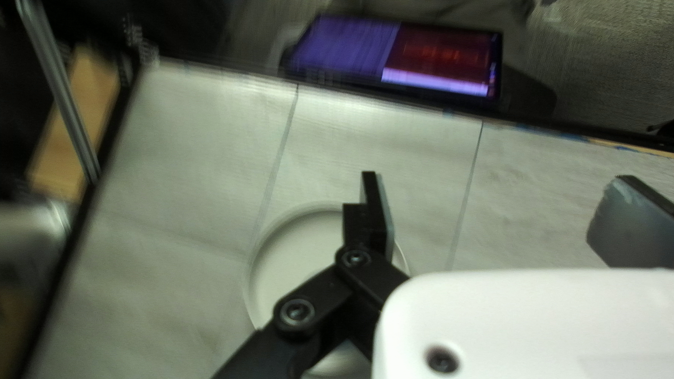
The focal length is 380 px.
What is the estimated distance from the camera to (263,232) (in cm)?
62.2

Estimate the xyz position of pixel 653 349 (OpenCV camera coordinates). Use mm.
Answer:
(56, 28, 66)

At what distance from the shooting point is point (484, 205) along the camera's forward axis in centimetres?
57.6

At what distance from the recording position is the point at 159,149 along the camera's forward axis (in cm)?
67.5

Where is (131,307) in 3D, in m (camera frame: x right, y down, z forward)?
(-0.342, 0.198, 0.637)

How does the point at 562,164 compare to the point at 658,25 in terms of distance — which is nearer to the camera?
the point at 562,164

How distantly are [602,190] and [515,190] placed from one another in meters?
0.120

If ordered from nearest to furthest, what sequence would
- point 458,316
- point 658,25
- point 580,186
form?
point 458,316 → point 580,186 → point 658,25

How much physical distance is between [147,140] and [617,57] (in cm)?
158.4

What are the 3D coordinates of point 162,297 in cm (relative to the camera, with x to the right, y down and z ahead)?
(-28.7, 18.0, 63.1)

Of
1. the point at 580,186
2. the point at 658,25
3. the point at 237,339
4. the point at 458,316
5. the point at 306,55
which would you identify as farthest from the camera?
the point at 658,25

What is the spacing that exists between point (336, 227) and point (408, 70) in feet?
0.942

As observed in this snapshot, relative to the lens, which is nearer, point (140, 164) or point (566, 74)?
point (140, 164)

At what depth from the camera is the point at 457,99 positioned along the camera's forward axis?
1.968 feet

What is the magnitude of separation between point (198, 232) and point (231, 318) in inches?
5.97

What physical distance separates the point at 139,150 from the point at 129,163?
29 millimetres

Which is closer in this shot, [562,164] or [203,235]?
[562,164]

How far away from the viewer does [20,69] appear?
887mm

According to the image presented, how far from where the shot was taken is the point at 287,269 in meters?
0.604

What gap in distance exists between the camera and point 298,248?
606mm

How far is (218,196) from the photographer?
25.35 inches

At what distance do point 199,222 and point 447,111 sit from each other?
44.8 cm

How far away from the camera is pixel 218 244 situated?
631mm
